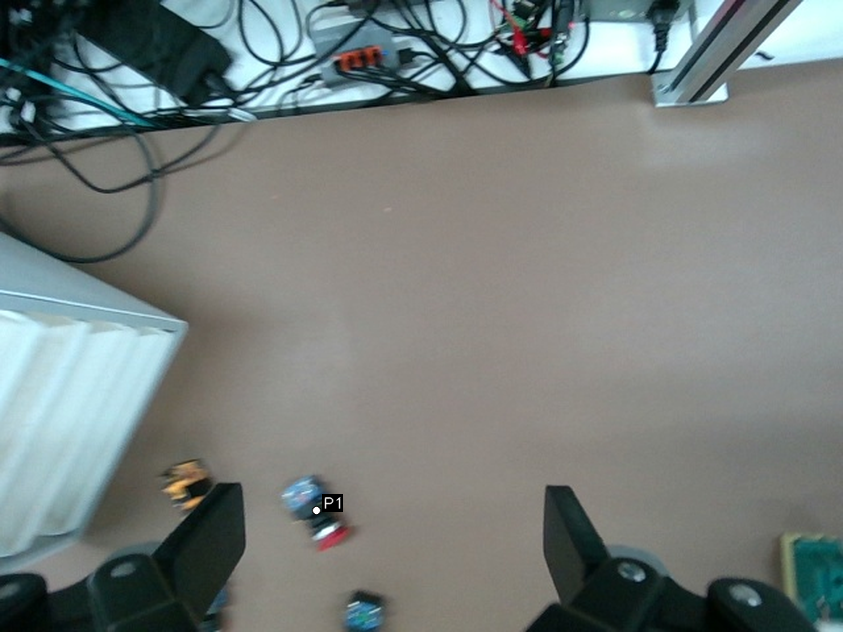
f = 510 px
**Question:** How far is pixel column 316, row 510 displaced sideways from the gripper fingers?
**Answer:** 109 mm to the left.

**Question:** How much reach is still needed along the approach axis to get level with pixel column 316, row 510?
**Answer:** 376 mm.

